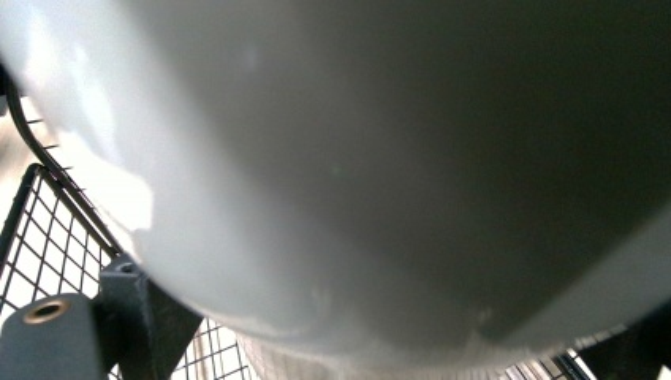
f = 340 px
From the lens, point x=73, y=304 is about 61 millimeters away.
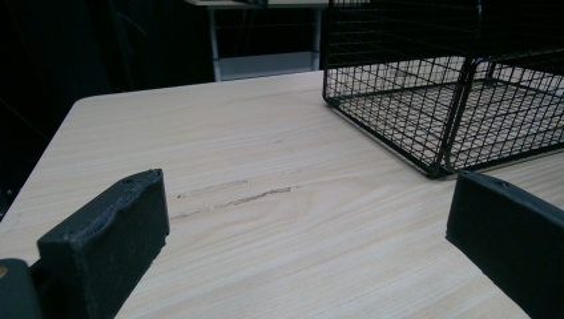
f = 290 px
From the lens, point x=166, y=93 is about 474 millimeters away.
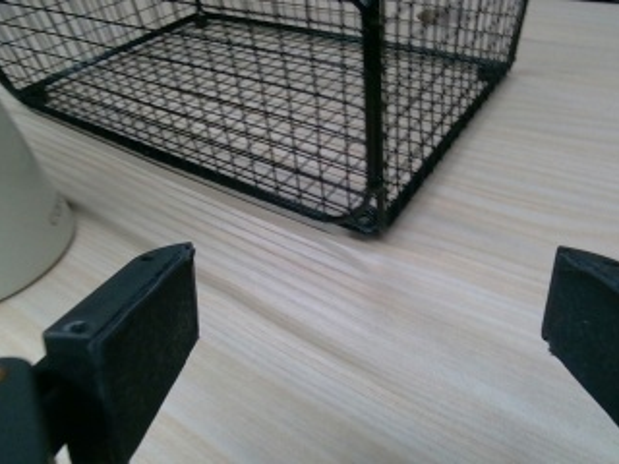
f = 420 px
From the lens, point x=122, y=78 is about 350 millimeters away.
